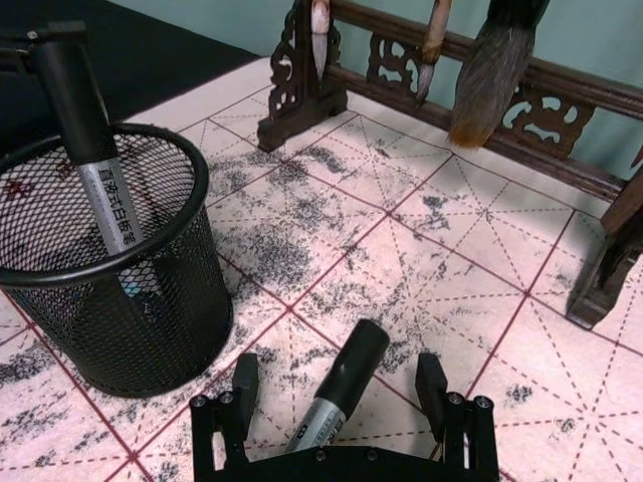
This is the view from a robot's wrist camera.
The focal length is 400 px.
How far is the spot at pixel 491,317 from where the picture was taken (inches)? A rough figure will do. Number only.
9

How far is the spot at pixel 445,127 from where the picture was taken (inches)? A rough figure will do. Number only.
10

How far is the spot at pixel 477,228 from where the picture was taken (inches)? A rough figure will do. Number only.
11

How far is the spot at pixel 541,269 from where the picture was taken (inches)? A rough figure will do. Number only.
10

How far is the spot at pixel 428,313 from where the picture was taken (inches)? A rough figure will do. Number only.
9

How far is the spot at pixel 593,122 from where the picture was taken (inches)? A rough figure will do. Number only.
12

